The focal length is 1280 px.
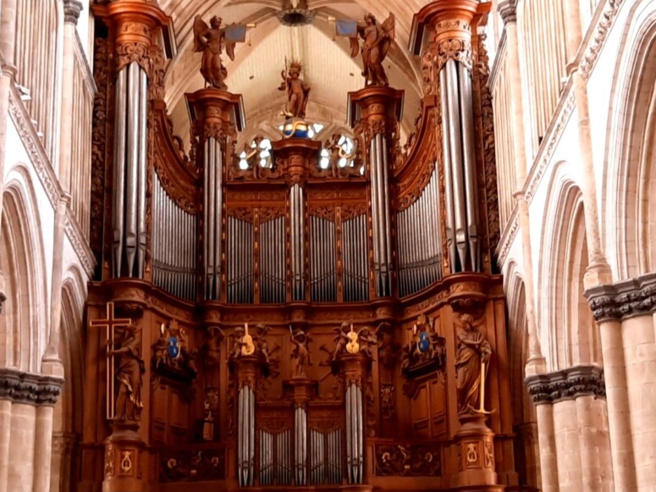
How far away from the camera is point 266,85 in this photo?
37970 millimetres

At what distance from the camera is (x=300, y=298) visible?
1060 inches

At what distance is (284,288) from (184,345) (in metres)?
2.74

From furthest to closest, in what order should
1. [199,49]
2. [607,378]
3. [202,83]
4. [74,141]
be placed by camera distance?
[202,83], [199,49], [74,141], [607,378]

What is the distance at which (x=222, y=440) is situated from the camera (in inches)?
946

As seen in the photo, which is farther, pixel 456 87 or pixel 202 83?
pixel 202 83

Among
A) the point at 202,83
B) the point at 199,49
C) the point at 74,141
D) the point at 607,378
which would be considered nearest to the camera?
the point at 607,378

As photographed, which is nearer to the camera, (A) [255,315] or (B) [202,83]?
(A) [255,315]

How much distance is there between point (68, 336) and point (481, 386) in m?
7.61

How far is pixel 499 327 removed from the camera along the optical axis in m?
24.2

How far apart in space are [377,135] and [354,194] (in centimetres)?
138

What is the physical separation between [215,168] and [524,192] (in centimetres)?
820

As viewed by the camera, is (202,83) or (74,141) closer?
(74,141)

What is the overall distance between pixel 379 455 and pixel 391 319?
388cm

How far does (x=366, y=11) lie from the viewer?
33897mm

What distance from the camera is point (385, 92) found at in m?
28.1

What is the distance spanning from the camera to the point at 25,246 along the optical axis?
65.4ft

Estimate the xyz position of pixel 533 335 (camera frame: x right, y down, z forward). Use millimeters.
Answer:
(3430, 1497, 21200)

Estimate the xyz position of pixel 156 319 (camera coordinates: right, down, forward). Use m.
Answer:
(-3.33, 1.43, 24.85)

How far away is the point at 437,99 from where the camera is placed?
86.2 ft

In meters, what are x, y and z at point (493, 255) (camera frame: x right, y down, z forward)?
(3.28, 0.19, 25.27)

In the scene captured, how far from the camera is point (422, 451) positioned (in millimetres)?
23431

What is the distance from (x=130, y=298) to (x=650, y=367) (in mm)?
11409
